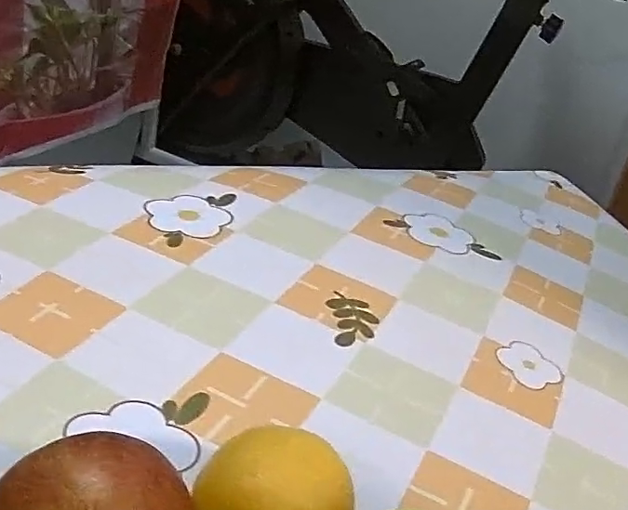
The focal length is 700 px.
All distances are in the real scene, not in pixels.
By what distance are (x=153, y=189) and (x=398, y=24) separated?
46.71 inches

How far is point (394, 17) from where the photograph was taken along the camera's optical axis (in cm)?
149.8

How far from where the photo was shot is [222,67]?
1.39 metres

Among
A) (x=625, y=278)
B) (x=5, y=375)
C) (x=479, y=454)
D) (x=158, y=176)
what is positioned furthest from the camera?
(x=625, y=278)

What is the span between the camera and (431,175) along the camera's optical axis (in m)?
0.60

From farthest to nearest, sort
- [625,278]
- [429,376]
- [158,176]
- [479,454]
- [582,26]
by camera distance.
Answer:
[582,26]
[625,278]
[158,176]
[429,376]
[479,454]

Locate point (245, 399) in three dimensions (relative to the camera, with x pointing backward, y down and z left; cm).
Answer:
(-30.7, 6.5, 3.1)

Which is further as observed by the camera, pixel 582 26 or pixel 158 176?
pixel 582 26

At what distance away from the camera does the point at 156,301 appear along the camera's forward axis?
35.3 centimetres

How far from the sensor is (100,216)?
0.41 m

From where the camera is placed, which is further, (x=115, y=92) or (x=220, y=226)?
(x=115, y=92)

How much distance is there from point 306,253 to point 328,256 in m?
0.01

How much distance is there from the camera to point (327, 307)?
385 millimetres

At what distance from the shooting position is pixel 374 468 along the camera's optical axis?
28.9 centimetres

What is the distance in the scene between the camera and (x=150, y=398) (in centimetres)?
29.4

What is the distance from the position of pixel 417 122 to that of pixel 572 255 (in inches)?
32.37

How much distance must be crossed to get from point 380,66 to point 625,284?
0.71 meters

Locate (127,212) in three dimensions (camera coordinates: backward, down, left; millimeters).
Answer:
(-428, -29, 116)

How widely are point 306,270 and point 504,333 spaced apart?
125mm

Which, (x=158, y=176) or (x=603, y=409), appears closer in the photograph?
(x=603, y=409)

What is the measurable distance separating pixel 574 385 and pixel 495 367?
0.174 ft

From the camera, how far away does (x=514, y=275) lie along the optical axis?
0.47 meters

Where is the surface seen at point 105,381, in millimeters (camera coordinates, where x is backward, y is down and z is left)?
(-295, 55, 92)
